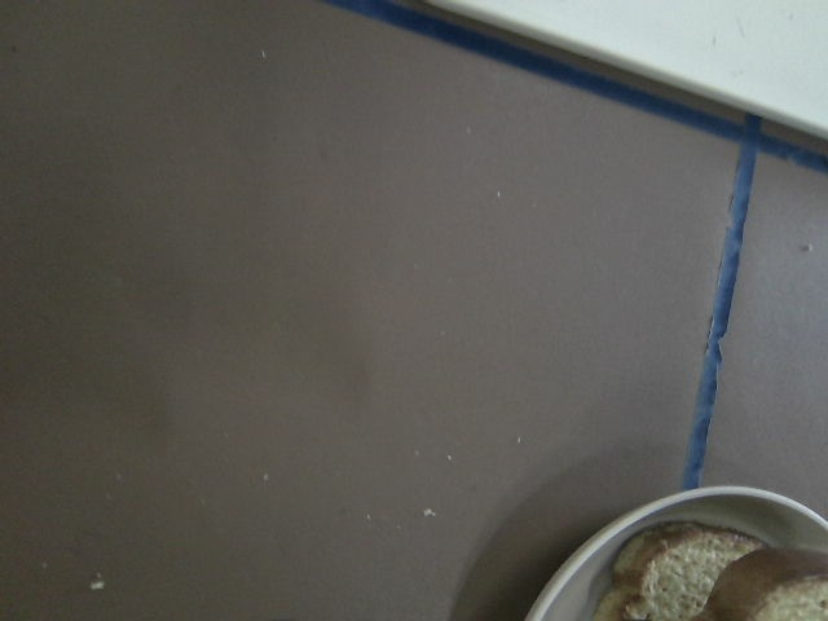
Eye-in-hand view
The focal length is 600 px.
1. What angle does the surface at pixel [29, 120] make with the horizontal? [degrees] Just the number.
0
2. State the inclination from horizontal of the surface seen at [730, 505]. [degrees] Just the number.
27
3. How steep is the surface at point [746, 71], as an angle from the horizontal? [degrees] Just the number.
1
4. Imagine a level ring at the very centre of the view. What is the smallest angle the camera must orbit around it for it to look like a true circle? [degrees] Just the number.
14
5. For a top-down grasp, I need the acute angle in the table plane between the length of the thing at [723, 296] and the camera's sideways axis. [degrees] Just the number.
78
